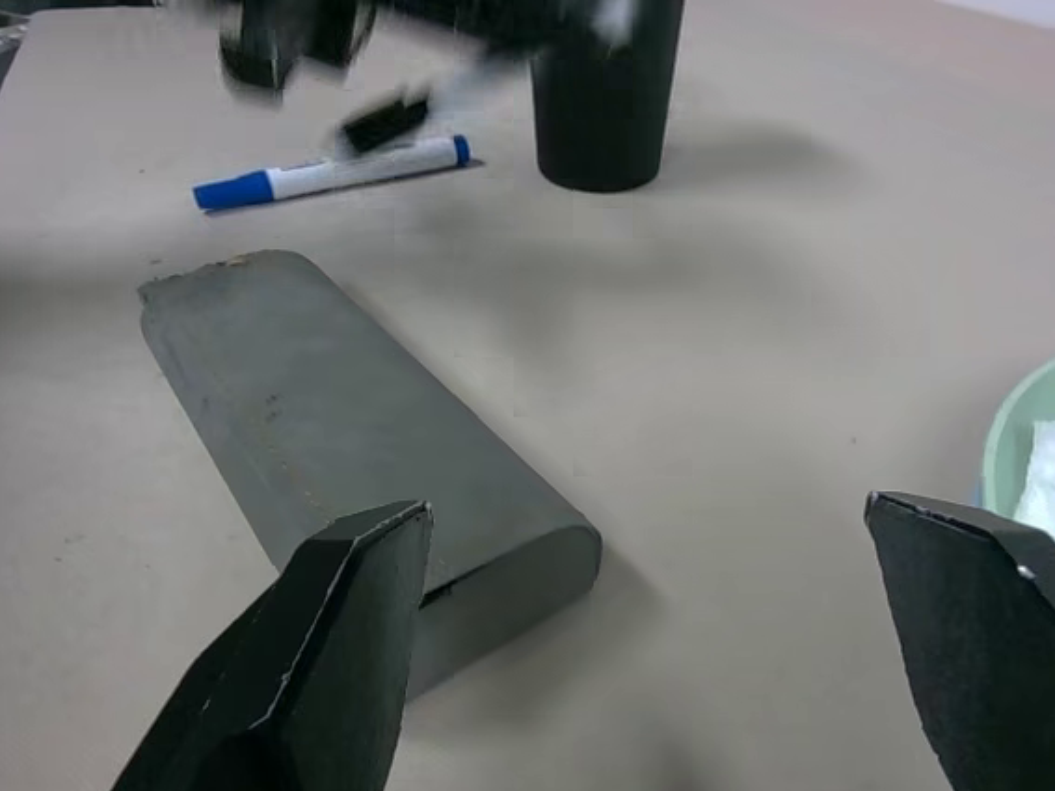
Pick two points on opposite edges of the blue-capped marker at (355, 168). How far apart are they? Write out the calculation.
Physical size ≈ 12.9 cm
Edge pixels: (194, 198), (467, 148)
Apparent size = √((467 − 194)² + (198 − 148)²) = 278 px
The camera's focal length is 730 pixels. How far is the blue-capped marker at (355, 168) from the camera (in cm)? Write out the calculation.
Depth = focal length × physical size / apparent size = 730 × 12.9 / 278 = 33.9 cm
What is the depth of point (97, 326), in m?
0.265
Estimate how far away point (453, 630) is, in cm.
15.2
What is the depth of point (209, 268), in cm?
24.7
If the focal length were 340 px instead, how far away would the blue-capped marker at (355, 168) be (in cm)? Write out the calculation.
Depth = focal length × physical size / apparent size = 340 × 12.9 / 278 = 15.8 cm
